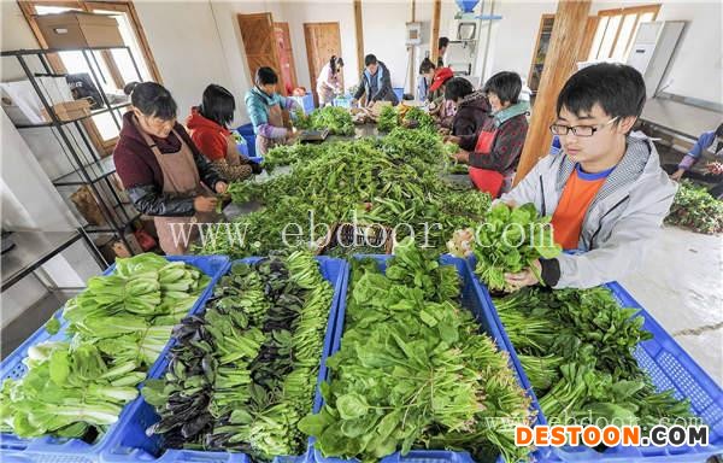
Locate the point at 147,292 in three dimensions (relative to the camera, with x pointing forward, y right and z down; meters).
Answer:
(1.61, -1.13, 0.32)

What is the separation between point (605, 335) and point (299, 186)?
7.53 feet

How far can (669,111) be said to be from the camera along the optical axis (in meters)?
5.98

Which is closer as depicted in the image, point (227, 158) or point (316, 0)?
point (227, 158)

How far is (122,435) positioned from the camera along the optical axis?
117 centimetres

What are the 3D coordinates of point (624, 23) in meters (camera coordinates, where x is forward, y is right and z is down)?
(9.11, 7.91, -6.24)

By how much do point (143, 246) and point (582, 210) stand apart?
4977 mm

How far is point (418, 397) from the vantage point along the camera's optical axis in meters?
1.04

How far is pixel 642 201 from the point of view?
139 cm

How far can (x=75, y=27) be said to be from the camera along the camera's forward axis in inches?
125

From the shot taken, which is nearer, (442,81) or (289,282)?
(289,282)

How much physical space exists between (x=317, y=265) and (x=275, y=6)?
12333 mm

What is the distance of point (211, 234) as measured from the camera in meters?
2.22

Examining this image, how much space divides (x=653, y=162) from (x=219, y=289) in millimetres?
2236

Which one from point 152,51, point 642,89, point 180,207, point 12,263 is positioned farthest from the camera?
point 152,51

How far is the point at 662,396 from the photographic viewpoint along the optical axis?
4.13 feet

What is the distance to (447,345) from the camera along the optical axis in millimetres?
1153

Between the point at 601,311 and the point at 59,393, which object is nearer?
the point at 59,393

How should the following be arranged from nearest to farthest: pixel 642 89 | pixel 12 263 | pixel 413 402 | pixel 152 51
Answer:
pixel 413 402, pixel 642 89, pixel 12 263, pixel 152 51

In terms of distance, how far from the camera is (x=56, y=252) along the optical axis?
2.98 m

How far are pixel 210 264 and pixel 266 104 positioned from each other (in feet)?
10.1

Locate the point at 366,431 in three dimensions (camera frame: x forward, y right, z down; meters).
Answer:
(1.01, 0.02, 0.67)

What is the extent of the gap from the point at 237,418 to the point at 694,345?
3.80 metres
